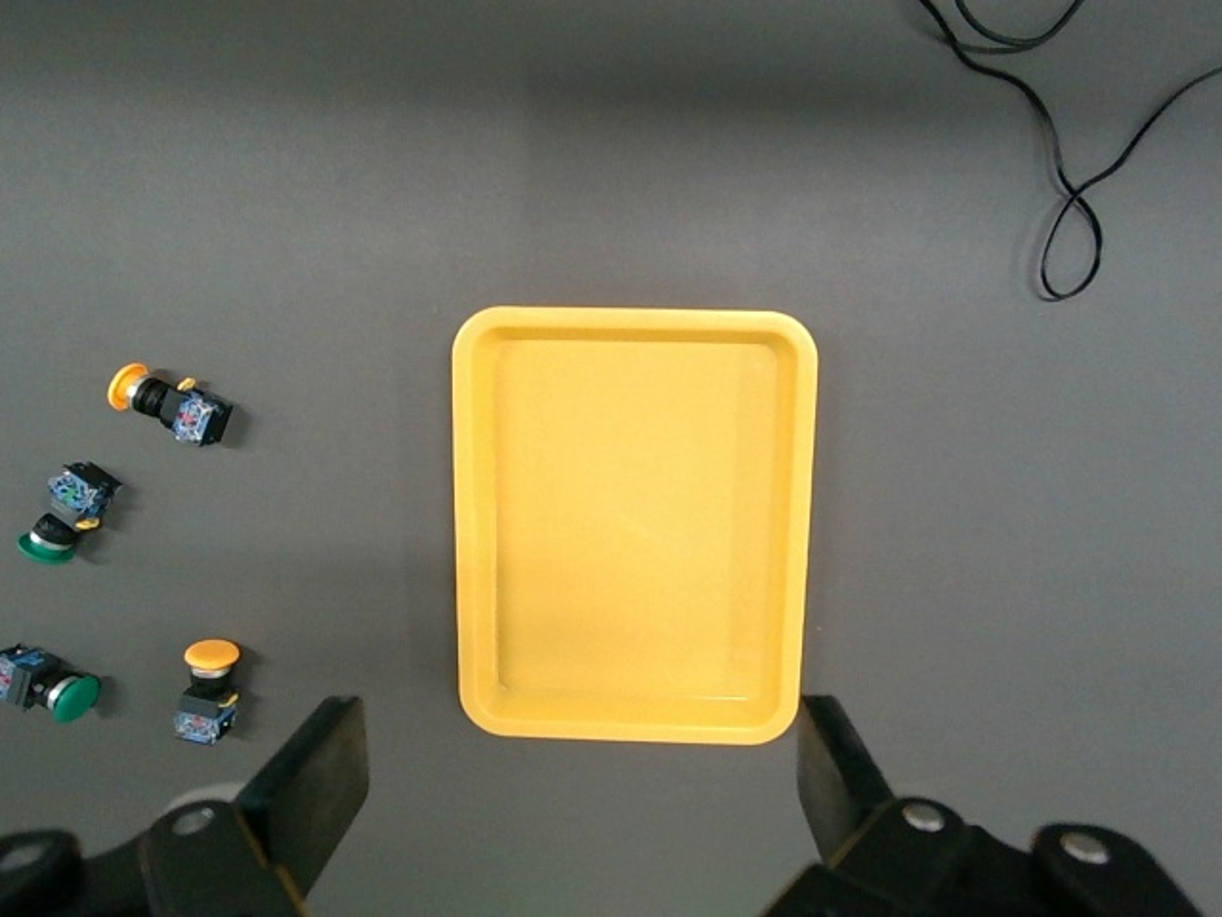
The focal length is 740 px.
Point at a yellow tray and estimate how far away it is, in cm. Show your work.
Pixel: (634, 444)
Opposite edges: (624, 738), (636, 311)
Size in the image = √((636 − 624)² + (738 − 311)²) = 427 px
Physical size ≈ 33.1 cm
Distance = focal length × physical size ÷ size in the image = 740 × 33.1 ÷ 427 = 57.4 cm
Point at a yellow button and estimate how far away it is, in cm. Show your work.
Pixel: (210, 654)
Opposite edges: (184, 654), (239, 654)
Size in the image = 239 − 184 = 55 px
Physical size ≈ 4.2 cm
Distance = focal length × physical size ÷ size in the image = 740 × 4.2 ÷ 55 = 56.5 cm
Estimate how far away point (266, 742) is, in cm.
63.2
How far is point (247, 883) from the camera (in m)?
0.085
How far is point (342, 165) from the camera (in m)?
0.555
